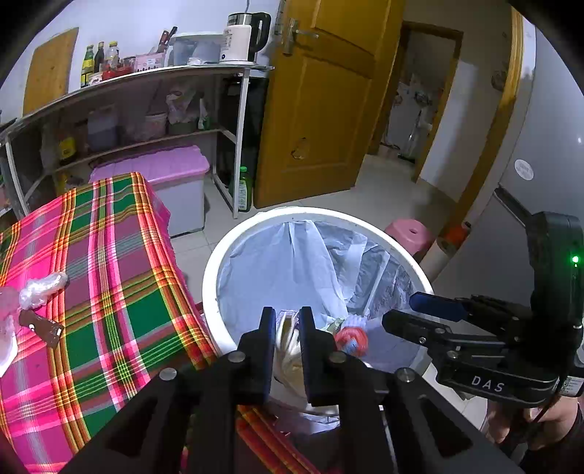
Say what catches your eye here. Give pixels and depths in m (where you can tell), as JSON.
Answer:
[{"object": "brown wrapper", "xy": [39, 326]}, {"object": "crumpled plastic wrap", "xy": [43, 288]}, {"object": "plaid table", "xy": [109, 291], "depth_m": 0.160}, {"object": "white bin", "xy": [211, 276], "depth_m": 0.188}]

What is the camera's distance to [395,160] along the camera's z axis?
2.593 metres

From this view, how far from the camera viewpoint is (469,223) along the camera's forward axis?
82.5 centimetres

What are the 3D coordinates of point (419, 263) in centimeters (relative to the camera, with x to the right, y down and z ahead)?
(61.9, 4.0, 93.9)

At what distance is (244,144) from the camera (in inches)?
39.46

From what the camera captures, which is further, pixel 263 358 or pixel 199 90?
pixel 199 90

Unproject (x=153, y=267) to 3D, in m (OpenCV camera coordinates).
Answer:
(-0.133, 0.012, 0.190)

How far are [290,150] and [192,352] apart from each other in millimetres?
1062

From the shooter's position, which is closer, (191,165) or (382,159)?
(191,165)

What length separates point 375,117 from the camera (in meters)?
1.210

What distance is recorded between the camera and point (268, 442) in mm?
108

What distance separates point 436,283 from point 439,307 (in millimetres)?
585

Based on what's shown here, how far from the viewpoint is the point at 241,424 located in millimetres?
113

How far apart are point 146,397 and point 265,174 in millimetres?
1084

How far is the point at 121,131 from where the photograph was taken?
706mm

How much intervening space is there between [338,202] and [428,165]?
1.454m

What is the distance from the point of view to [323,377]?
72 mm

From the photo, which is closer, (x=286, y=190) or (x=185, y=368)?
(x=185, y=368)
